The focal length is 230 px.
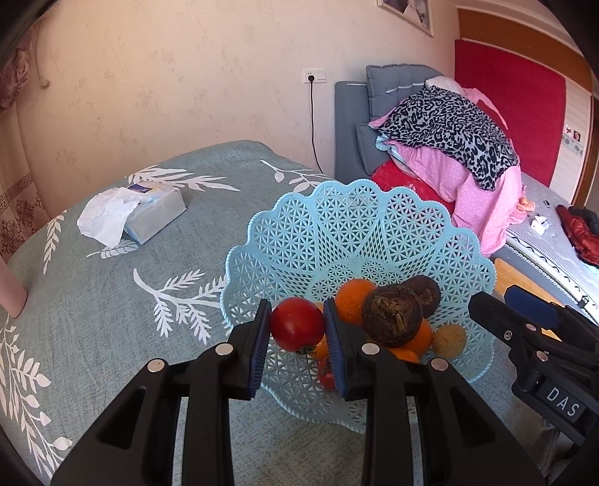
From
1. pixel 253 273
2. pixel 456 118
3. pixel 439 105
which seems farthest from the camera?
pixel 439 105

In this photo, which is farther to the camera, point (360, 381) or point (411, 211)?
point (411, 211)

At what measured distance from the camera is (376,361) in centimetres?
7.0

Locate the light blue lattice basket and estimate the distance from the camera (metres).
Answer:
(359, 232), 0.231 metres

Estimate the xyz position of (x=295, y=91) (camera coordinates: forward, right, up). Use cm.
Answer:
(106.7, -0.8, 86.0)

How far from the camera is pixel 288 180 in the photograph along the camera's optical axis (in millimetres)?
363

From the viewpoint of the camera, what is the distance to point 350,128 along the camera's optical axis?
127.8 cm

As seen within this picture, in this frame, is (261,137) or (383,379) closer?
(383,379)

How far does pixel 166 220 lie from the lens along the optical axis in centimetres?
28.6

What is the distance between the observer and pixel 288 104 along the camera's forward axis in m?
1.09

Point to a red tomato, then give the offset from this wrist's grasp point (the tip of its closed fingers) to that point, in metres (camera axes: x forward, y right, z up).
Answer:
(298, 324), offset (-0.024, 0.001, -0.002)

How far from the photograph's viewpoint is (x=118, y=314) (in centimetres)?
18.4

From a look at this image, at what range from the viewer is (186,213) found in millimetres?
306

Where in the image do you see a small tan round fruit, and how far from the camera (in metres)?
(448, 340), 0.119 metres

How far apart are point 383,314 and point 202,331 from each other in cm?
14.7

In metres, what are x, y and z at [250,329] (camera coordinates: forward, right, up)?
(0.093, -0.020, -0.035)

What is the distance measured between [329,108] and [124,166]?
119.9cm

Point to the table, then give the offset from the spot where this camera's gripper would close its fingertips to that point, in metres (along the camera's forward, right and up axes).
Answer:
[112,284], offset (0.078, -0.220, -0.010)

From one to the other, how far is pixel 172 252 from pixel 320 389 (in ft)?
0.73

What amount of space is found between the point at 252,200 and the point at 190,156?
231 millimetres

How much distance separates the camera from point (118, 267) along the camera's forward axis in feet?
0.74
